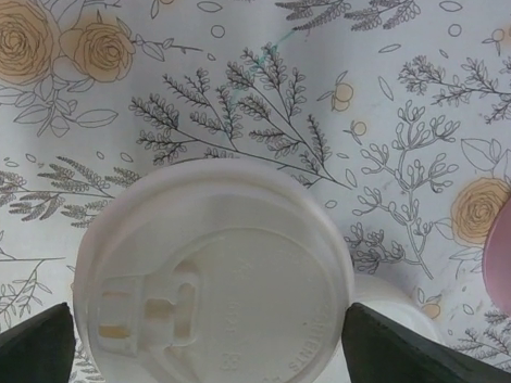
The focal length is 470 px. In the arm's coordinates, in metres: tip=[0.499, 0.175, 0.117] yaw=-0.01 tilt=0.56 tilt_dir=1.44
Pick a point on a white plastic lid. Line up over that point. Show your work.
White plastic lid: pixel (213, 275)
Where the gripper would land: (207, 313)
Gap right in the image ~ 0.002 m
Gap up in the image ~ 0.017 m
Image right, in the arm's axes = (cos(yaw), sin(yaw)) = (cos(-0.01), sin(-0.01)) = (1.000, -0.010)
Image up, in the arm's axes = (-sin(yaw), cos(yaw)) = (0.010, 1.000)
Move = gap right * image right + gap up * image up = 0.002 * (1.000, -0.010) + 0.017 * (0.010, 1.000) = (0.002, 0.017) m
Target = tip + move = (0.499, 0.175) + (0.002, 0.017) = (0.501, 0.192) m
Distance to move = sqrt(0.002**2 + 0.017**2) = 0.017 m
Already lined up (within 0.02 m)? 0.017 < 0.02, so yes
